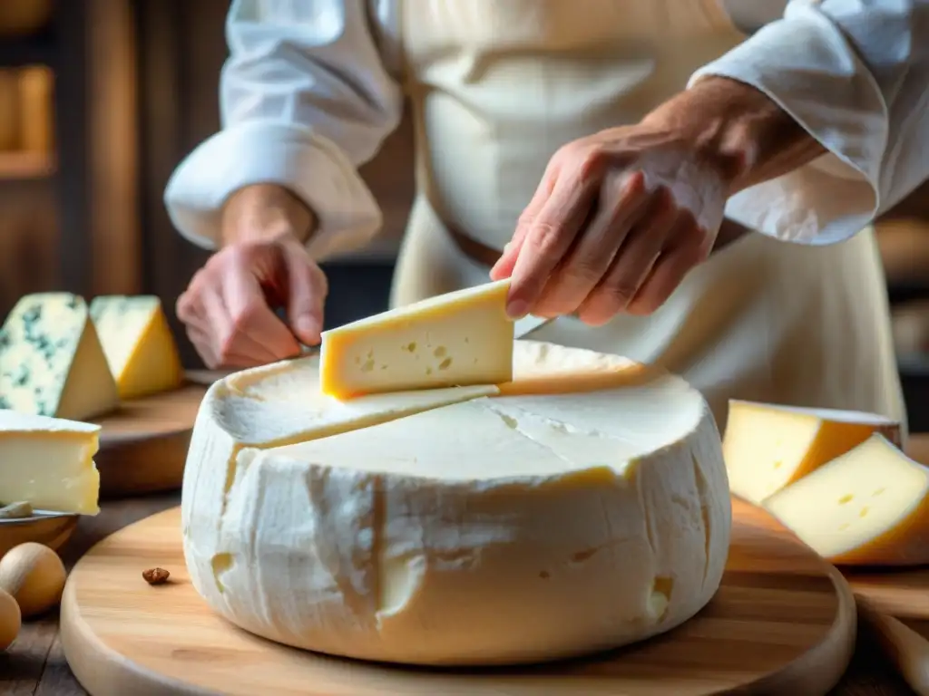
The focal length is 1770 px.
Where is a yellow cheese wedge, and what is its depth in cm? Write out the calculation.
Pixel: (423, 346)
Edge pixels: (320, 369), (512, 325)
Size in the image = √((512 − 320)² + (369 − 325)²) = 197 px
Real size ≈ 11.0 cm
Distance = focal length × real size ÷ size in the image = 1770 × 11.0 ÷ 197 = 98.8 cm
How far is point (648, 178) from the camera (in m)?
0.99
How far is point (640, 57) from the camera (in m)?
1.25
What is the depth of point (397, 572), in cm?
86.0
